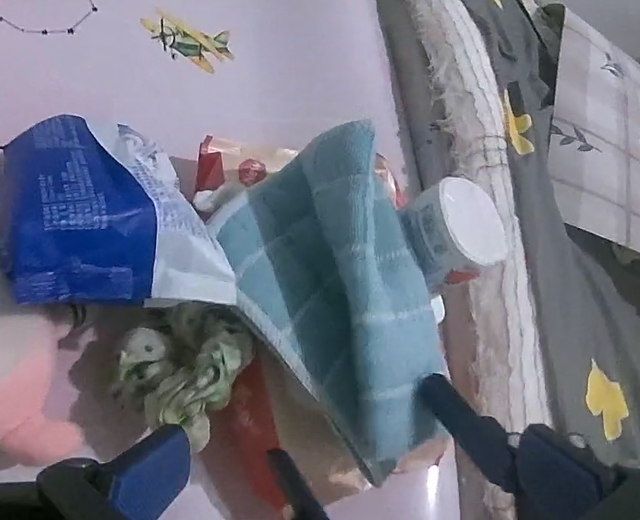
what is distance of the spot at (420, 116) to the camera About 405 mm
Let me know how far beyond the spot at (347, 321) the spot at (119, 49) sits along the viewing direction. About 96 mm
How far back from the lens is the spot at (87, 184)? About 200 mm
Quick sanity check: the spot at (123, 413) more than 100 mm out from the camera? (Y/N) Y
Not the pixel distance, the real one: how far is the spot at (269, 413) from the spot at (347, 321)? About 56 mm
How far is the spot at (267, 320) away from the spot at (123, 413)? About 95 mm
Depth reading at the spot at (267, 320)? About 231 mm
